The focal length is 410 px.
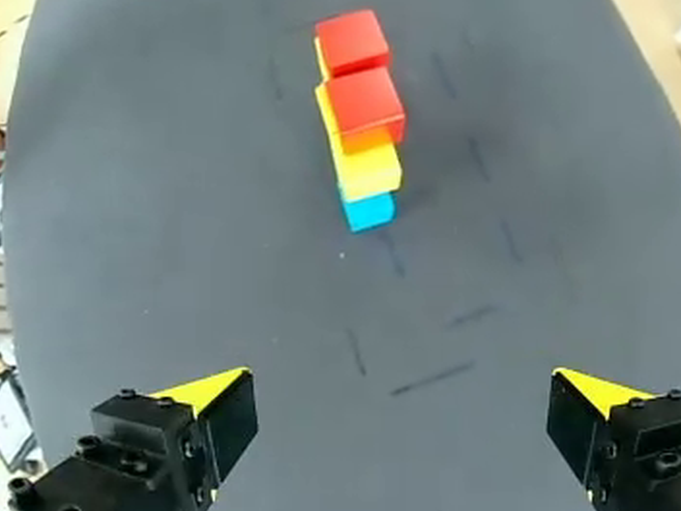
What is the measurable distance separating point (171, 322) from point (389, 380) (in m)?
0.17

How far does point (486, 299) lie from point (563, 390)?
7.47 inches

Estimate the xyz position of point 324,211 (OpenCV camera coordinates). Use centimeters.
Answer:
(-1.2, -3.1, 29.4)

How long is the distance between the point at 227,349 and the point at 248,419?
0.19 metres

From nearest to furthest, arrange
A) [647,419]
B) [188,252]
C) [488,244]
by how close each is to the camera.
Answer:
[647,419] < [488,244] < [188,252]

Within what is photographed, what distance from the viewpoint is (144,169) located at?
12.36 inches

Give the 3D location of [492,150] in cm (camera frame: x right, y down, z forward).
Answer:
(11.3, -8.0, 28.7)

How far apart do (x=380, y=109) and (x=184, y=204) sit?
0.635 ft

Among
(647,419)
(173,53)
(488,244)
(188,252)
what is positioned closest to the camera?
(647,419)

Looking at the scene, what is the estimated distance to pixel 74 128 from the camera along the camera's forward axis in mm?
330

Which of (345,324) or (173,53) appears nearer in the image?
(345,324)

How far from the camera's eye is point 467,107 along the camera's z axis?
11.54 inches

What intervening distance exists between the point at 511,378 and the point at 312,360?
142mm

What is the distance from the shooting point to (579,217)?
27.3cm

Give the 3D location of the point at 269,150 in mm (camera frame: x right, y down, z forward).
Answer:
(-56, -79, 304)

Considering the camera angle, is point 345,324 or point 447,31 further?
point 447,31

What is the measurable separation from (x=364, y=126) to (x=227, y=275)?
6.61 inches

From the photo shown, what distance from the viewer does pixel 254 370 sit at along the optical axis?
0.28m

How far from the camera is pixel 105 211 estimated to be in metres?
0.31

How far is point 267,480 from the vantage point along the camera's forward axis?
274 millimetres

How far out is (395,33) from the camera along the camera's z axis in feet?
1.01

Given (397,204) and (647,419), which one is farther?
(397,204)

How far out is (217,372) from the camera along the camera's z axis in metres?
0.29
